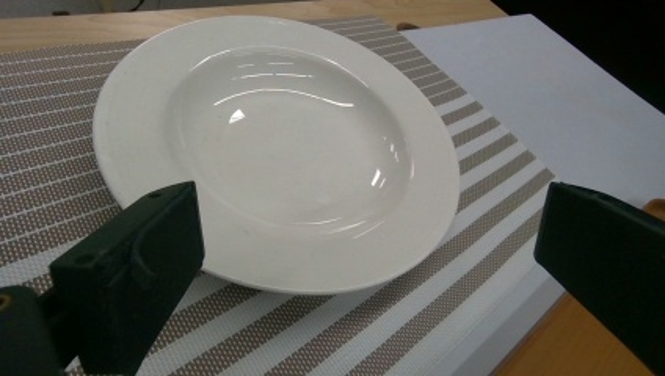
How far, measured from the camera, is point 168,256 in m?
0.073

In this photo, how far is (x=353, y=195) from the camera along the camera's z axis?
221 mm

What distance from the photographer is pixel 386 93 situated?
25.8 cm

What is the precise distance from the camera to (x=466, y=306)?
0.678ft

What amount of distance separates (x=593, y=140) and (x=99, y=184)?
0.454m

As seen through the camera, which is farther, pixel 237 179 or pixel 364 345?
pixel 237 179

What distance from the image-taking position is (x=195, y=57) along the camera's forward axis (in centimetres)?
22.0

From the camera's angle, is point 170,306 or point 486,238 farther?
point 486,238

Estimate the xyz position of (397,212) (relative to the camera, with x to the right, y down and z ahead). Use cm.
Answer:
(3.8, 1.4, 19.9)

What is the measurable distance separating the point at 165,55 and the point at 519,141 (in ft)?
1.011

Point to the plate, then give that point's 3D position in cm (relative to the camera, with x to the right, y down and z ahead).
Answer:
(275,141), at (-3.8, -3.1, 22.9)

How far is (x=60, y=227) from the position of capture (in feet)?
0.546

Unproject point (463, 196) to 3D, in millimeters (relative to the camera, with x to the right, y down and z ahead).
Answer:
(100, 6, 259)

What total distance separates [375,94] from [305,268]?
15.5cm

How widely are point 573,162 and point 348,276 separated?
29.6 centimetres

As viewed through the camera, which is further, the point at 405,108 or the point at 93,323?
the point at 405,108

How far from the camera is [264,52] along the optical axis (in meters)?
0.248

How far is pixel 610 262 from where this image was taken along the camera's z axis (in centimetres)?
7.4
